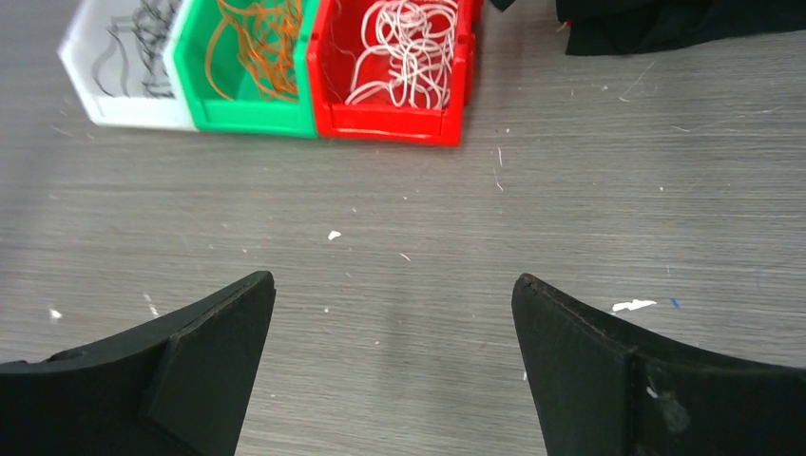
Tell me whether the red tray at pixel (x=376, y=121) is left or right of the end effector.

left

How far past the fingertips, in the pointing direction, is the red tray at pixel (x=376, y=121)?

19.5 cm

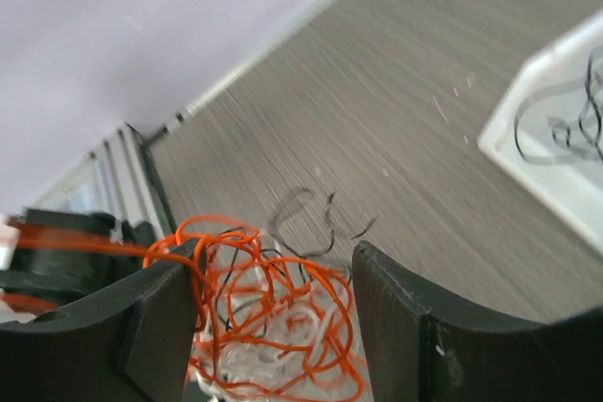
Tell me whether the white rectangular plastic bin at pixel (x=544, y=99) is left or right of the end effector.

right

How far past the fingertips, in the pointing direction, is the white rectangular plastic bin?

13.1 cm

